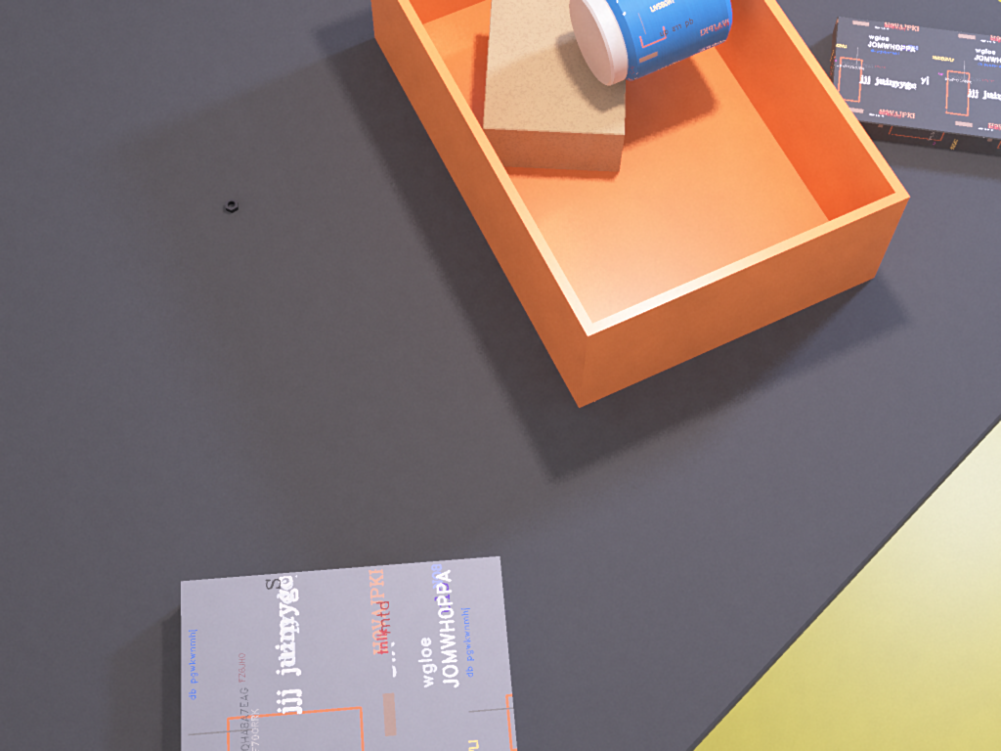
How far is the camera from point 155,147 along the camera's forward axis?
1.334 metres

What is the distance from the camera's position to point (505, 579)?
3.866 feet

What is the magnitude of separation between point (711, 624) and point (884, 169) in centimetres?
35.1

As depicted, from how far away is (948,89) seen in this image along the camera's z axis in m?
1.337

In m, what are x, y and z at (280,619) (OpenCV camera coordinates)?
(-0.152, 0.169, 1.133)

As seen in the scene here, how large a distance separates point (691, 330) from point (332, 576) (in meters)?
0.316

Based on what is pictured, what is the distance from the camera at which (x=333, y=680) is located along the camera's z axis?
43.91 inches

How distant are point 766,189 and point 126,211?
0.513m

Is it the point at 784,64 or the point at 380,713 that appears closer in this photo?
the point at 380,713

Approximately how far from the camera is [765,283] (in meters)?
1.194

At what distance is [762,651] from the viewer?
1157 millimetres

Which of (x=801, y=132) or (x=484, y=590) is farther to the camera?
(x=801, y=132)

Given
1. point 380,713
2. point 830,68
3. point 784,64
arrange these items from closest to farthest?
point 380,713
point 784,64
point 830,68

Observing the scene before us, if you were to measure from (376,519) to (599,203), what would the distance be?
31.7 cm

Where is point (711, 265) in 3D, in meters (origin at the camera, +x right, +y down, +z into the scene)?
(0.165, -0.086, 1.287)

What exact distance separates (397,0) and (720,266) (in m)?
0.324

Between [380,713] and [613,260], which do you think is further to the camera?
[613,260]

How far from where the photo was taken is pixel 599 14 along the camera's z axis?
1227 millimetres

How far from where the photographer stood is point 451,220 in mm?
1307

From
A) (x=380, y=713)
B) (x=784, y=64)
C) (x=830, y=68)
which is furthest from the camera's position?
(x=830, y=68)

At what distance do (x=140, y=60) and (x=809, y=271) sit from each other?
22.98 inches

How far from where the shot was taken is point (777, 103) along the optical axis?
1.306 meters

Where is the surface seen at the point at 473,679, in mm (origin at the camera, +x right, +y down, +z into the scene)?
(-18, 207, 1116)
